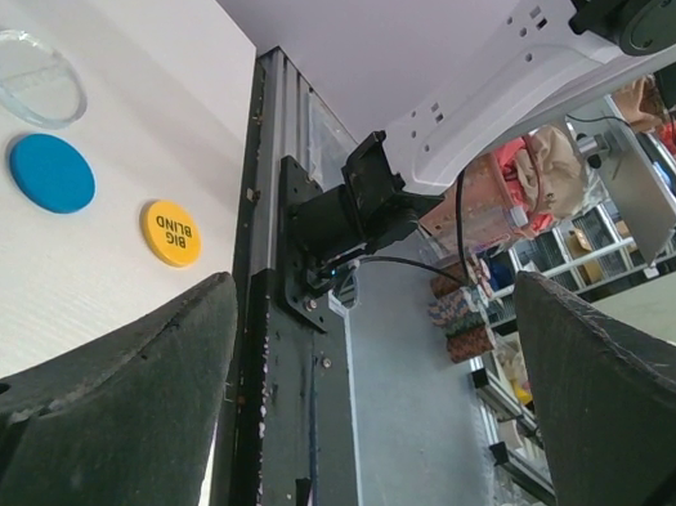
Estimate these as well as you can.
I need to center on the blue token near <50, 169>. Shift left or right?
left
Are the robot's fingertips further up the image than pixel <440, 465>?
yes
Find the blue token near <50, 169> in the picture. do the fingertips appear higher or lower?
lower
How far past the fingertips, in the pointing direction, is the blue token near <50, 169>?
around 14.6 cm
